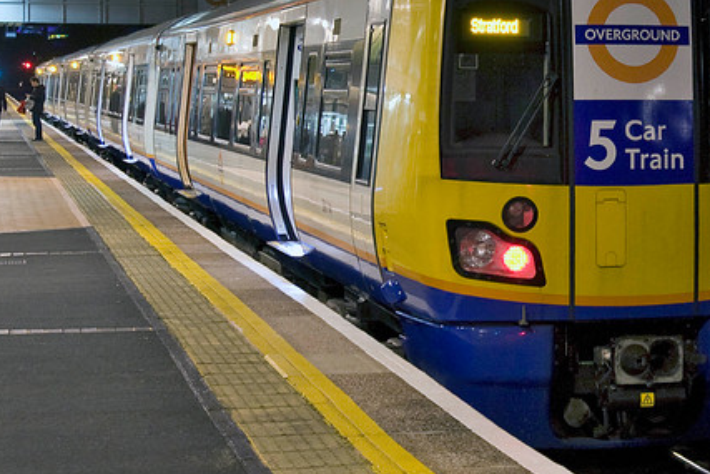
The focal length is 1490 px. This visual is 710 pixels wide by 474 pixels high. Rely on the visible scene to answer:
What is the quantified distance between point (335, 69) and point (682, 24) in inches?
126

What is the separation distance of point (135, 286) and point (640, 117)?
5.59 m

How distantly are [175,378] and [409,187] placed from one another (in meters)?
1.72

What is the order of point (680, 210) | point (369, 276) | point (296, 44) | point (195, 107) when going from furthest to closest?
point (195, 107)
point (296, 44)
point (369, 276)
point (680, 210)

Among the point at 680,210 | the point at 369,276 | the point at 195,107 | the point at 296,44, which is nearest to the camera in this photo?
the point at 680,210

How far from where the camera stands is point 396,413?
23.0 ft

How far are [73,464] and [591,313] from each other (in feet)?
8.03

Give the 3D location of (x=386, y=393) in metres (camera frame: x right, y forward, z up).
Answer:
(0.16, 7.45, -0.77)

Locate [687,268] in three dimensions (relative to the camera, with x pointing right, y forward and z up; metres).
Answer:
(1.60, 7.12, -0.16)

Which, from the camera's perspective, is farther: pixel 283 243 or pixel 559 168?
pixel 283 243

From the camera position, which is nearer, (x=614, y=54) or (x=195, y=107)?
(x=614, y=54)

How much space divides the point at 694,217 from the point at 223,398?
2489 mm

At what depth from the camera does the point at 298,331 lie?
30.6 feet

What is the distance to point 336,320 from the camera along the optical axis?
978 cm

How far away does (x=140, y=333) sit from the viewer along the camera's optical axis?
9.64 meters

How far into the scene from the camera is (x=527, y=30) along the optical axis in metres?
7.35

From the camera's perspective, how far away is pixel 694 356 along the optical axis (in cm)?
718

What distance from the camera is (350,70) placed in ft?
30.9

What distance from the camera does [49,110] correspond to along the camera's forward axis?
2691 inches

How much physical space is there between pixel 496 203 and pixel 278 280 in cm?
488

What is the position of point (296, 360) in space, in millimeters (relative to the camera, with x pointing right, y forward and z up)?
(-320, 8414, -682)

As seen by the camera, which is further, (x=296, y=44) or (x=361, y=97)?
(x=296, y=44)

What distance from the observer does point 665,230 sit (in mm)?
7110
